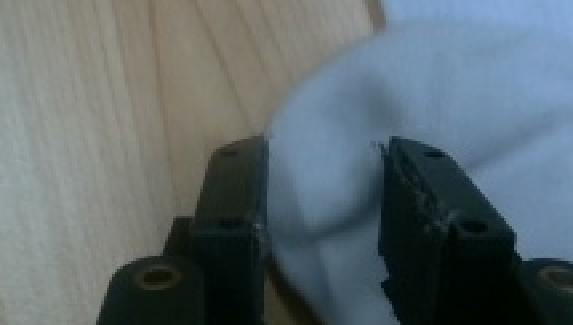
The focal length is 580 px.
Operator: What is the depth value of the spot at (473,118) in centimetres? Digits only.
Robot: 10.1
Operator: How much distance lies between the spot at (443,30) and the spot at (99,30), point to point in centimetres? Digits only.
Robot: 7.1
Operator: dist the spot at (238,59) to the spot at (443,6) in centimetres? Digits only.
Robot: 4.6
Operator: How much distance separates the camera from the spot at (531,75) in centimetres? Digits only.
Robot: 10.5
Operator: From the viewpoint of this shot, is the spot at (99,30) under 5 cm away? (Y/N)
Robot: N
Operator: Report the point-to-point distance between the spot at (531,75) and the spot at (147,251). Report lengths in centimetres. Digits only.
Robot: 7.8
Operator: Range to the spot at (443,6) in centimetres? Digits only.
Robot: 12.7
